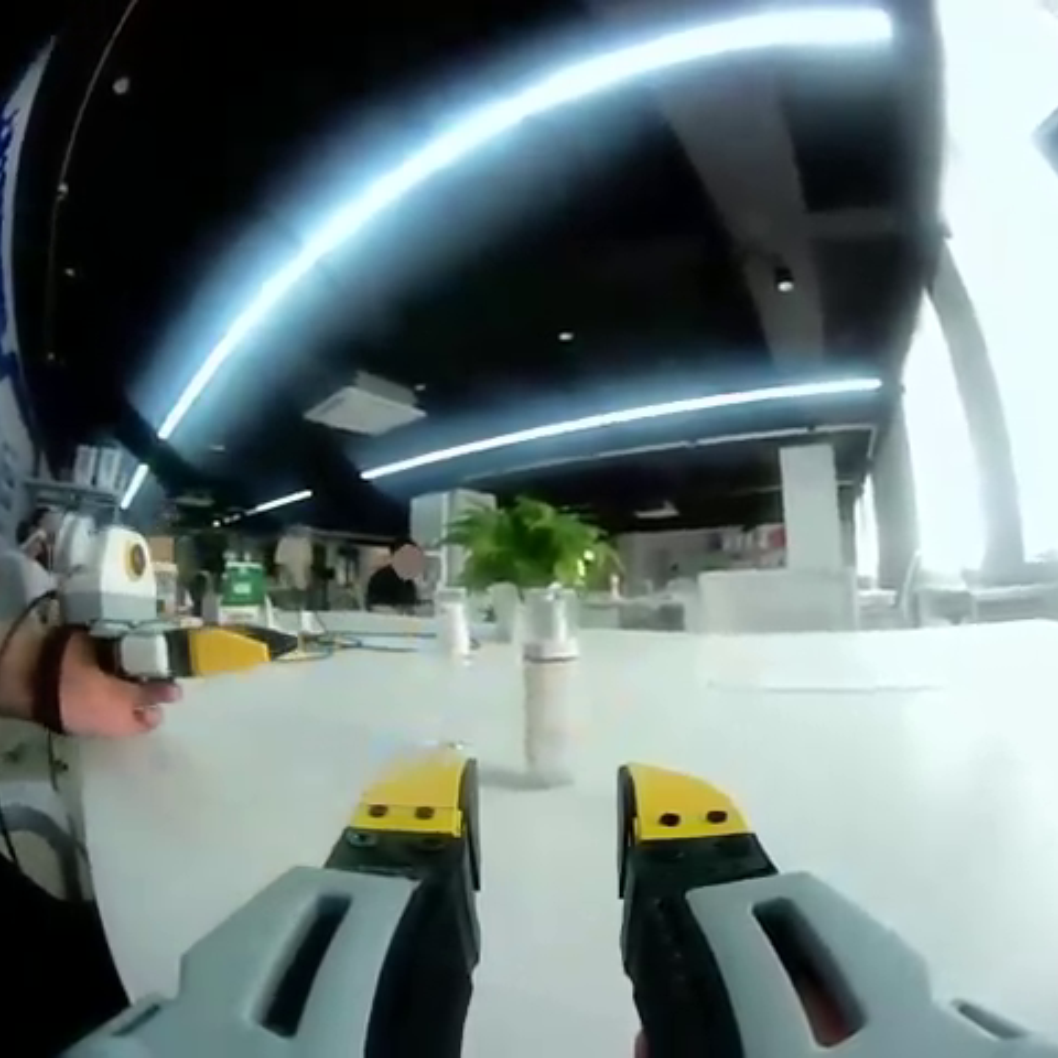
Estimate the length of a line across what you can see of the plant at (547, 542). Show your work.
Physical size ≈ 31.7 cm
Opposite edges: (459, 545), (607, 540)
Apparent size = √((607 - 459)² + (545 - 540)²) = 148 px
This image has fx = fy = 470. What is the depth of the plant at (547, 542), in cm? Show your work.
Depth = focal length · physical size / apparent size = 470 · 31.7 / 148 = 100.7 cm
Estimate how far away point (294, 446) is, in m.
4.464
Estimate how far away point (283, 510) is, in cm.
525.5
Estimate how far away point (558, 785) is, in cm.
26.5
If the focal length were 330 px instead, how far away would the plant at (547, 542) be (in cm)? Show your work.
Depth = focal length · physical size / apparent size = 330 · 31.7 / 148 = 70.7 cm
